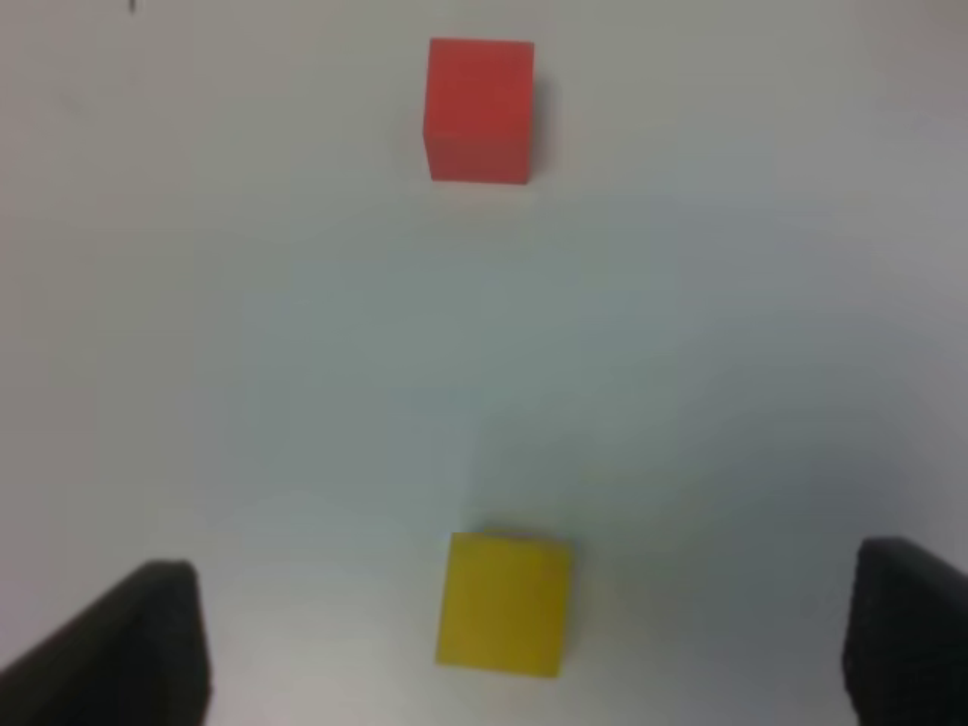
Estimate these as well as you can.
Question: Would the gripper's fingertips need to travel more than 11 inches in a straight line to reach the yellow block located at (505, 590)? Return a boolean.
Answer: False

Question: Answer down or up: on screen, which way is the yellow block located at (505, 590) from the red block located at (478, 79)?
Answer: down

